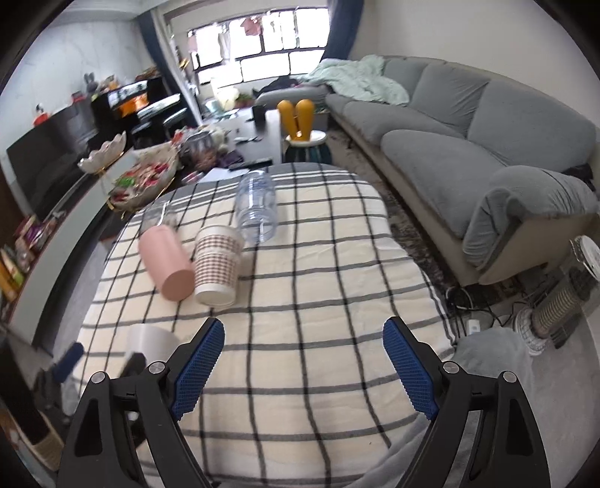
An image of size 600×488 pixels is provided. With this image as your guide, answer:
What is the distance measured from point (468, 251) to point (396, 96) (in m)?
1.646

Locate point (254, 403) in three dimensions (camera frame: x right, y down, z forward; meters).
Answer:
(-0.051, 0.151, 0.203)

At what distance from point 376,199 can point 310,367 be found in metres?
0.319

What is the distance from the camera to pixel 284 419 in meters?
0.191

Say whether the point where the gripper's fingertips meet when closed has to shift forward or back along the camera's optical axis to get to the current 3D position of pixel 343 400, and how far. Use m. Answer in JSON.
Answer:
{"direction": "forward", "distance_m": 0.070}

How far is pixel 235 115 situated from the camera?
8.511 feet

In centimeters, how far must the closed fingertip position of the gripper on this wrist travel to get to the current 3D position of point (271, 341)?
14.1

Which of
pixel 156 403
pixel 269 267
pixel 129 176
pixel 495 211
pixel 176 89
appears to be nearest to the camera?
pixel 156 403

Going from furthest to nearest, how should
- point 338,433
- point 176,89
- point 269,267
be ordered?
point 176,89 → point 269,267 → point 338,433

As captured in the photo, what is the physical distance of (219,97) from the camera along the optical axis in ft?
11.338

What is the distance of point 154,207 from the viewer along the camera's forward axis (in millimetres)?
424

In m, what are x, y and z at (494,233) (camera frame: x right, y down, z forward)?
(0.478, -0.063, 0.427)

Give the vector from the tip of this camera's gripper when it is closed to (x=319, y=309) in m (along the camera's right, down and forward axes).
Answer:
(0.018, 0.025, 0.146)

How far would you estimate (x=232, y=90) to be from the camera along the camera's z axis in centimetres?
348.0

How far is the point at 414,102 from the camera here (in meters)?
1.364

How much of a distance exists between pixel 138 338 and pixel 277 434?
0.577 feet

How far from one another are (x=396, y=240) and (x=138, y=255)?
0.993m

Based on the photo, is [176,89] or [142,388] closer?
[142,388]

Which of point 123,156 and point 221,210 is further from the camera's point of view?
point 123,156

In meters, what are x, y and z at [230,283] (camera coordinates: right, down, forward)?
(-0.087, 0.031, 0.267)

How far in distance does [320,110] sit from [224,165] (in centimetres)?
176.6

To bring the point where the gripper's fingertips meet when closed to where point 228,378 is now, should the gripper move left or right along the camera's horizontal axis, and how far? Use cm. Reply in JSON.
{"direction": "left", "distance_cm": 8.4}

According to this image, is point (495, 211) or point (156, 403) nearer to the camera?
point (156, 403)

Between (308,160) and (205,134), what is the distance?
0.790m

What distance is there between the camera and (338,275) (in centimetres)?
30.5

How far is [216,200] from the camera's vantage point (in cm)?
45.6

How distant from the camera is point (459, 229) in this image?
1.899 ft
